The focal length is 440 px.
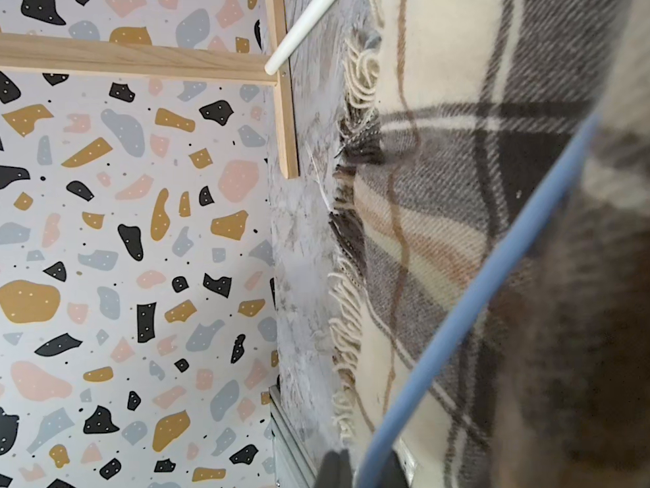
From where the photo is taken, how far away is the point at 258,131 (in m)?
0.65

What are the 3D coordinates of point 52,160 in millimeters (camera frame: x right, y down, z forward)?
(-332, -98, 573)

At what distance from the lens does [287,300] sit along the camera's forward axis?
0.59 metres

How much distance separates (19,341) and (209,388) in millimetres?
249

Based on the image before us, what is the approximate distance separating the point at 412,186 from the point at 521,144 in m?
0.07

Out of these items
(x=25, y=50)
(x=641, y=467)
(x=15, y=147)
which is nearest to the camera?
(x=641, y=467)

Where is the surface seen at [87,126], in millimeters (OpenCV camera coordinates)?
(-294, -139, 577)

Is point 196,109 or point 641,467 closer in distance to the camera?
point 641,467

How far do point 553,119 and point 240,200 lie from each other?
564mm

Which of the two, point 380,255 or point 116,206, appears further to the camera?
point 116,206

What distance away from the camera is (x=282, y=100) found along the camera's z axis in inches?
18.59

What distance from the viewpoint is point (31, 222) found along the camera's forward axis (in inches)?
22.80

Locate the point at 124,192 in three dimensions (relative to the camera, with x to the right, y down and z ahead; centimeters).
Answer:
(-26.1, -6.5, 60.7)

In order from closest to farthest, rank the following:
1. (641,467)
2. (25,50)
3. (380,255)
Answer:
(641,467), (380,255), (25,50)

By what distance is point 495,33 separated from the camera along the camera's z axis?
0.472 ft

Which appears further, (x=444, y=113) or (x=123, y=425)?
(x=123, y=425)

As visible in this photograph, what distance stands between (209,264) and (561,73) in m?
0.59

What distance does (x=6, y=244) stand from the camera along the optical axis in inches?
22.63

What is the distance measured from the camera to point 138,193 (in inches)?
24.12

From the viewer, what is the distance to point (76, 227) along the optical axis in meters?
0.60

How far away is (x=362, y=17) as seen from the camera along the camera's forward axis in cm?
31.4

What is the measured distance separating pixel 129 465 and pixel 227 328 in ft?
0.73

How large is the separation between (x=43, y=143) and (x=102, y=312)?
8.38 inches
